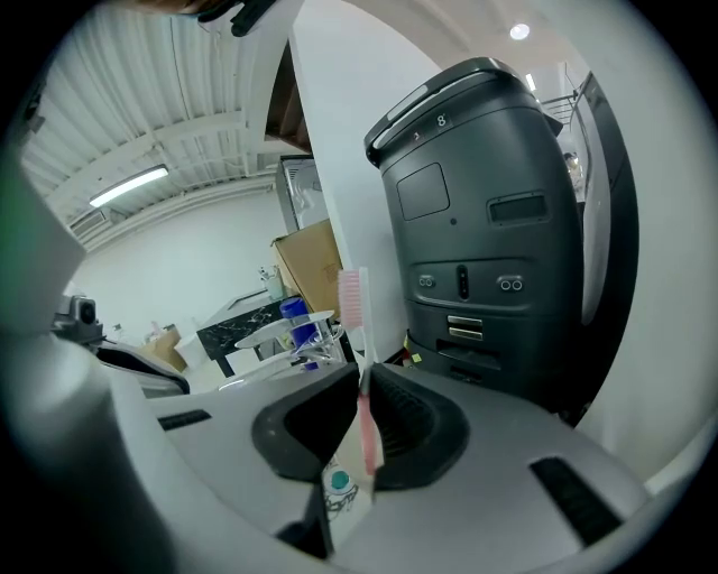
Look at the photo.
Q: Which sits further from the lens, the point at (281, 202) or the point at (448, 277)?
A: The point at (281, 202)
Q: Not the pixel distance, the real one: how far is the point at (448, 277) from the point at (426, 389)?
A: 41.7 cm
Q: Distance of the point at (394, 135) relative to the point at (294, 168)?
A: 134.7 cm
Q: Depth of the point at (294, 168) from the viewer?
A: 133.4 cm
